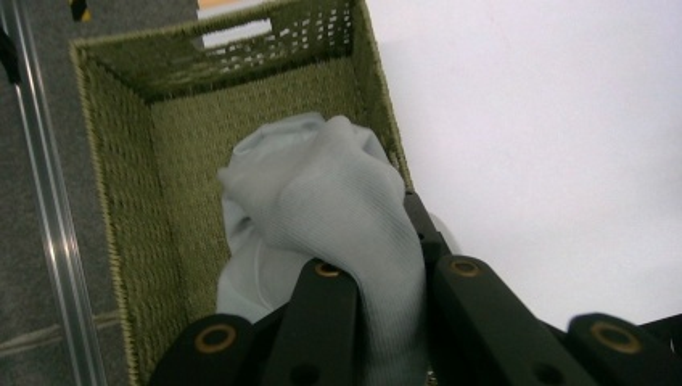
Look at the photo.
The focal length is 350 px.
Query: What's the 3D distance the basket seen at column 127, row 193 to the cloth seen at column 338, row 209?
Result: I'd say 30.8cm.
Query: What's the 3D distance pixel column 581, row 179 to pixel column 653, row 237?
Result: I'd say 11.0cm.
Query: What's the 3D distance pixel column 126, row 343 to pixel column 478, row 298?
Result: I'd say 30.4cm.
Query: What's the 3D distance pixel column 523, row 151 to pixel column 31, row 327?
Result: I'd say 137.6cm.
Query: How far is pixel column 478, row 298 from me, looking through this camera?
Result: Estimated at 6.4cm.
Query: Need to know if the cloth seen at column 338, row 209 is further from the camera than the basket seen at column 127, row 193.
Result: No
